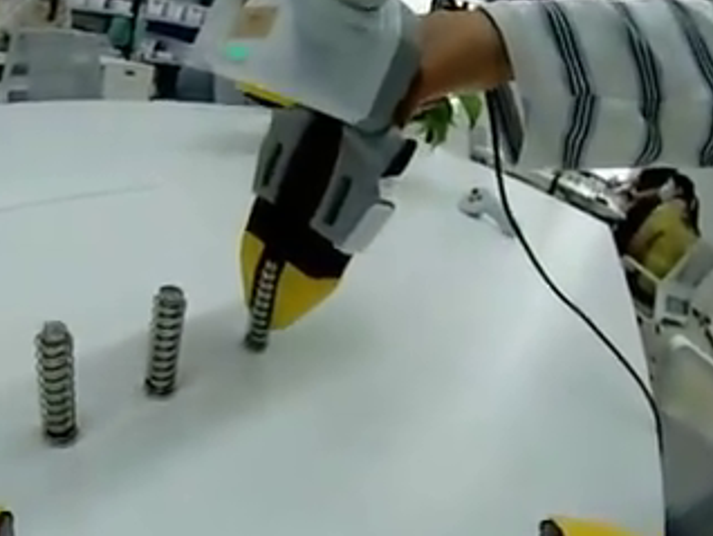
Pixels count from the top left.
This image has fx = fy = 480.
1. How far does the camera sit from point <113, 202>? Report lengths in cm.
42.5
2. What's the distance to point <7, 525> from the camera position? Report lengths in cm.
7.8
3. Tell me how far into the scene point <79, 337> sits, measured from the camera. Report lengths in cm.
23.1
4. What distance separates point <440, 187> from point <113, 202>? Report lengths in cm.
76.8
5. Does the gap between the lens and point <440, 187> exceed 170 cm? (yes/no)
no
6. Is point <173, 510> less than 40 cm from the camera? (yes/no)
yes
